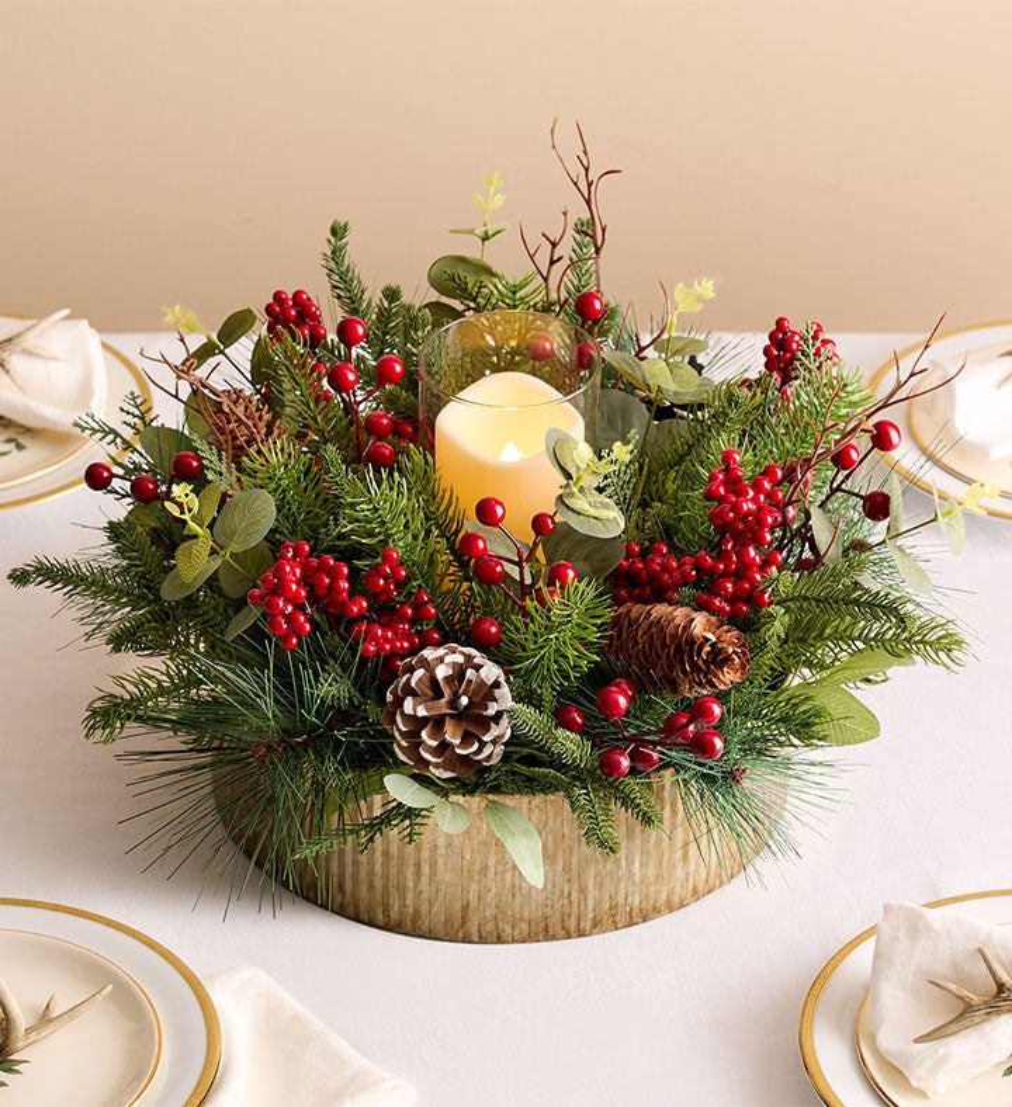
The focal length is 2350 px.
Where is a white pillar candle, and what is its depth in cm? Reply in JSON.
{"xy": [503, 444], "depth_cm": 132.4}
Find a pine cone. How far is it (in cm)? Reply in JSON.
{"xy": [679, 646], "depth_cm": 121.1}
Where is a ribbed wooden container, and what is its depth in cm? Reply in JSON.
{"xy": [503, 896], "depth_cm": 129.2}
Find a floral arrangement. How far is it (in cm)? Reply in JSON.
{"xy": [488, 601], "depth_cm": 128.3}
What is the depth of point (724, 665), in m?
1.200
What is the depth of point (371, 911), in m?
1.310
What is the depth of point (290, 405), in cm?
139.1
